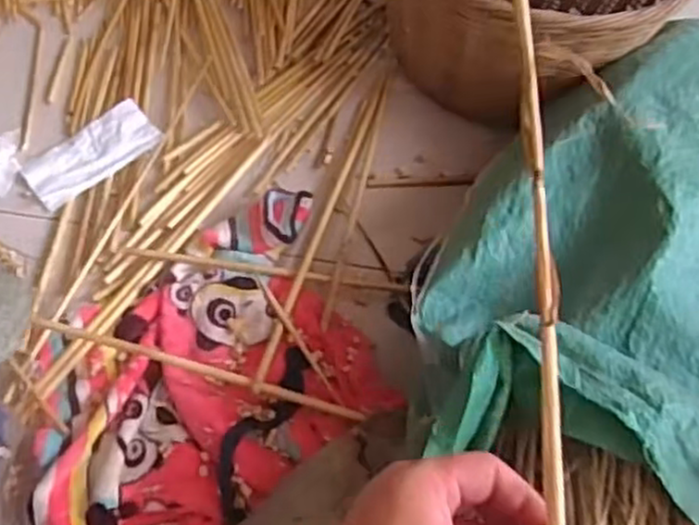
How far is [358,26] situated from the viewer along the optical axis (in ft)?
3.703

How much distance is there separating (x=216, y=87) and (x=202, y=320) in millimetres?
363

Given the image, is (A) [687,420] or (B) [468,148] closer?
(A) [687,420]

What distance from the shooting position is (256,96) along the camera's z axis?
1007 mm

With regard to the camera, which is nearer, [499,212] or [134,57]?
[499,212]

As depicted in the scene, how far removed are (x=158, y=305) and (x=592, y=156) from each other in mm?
508

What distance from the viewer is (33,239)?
2.871 ft

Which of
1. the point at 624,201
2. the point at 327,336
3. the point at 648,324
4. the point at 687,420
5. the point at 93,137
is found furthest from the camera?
the point at 93,137

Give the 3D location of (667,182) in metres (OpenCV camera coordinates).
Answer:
(0.313, -0.082, 0.747)

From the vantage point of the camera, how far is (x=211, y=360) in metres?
0.808

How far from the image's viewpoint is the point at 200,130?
96.9 cm

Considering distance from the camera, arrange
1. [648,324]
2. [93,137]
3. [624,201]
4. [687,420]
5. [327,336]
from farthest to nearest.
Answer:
[93,137]
[327,336]
[624,201]
[648,324]
[687,420]

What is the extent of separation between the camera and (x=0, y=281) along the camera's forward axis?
0.509 metres

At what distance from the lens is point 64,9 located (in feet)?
3.480

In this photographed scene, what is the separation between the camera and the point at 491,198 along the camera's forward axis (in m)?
0.788

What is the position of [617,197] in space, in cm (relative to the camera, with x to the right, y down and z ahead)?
(27.1, -6.8, 76.4)

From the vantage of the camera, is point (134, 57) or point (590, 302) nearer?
point (590, 302)

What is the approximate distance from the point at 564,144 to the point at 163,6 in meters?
0.638

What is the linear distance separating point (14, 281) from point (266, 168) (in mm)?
492

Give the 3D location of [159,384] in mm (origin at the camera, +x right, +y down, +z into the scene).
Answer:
(-208, 132, 794)

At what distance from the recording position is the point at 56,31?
40.72 inches

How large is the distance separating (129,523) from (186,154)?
0.461 metres

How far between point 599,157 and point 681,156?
0.080 meters
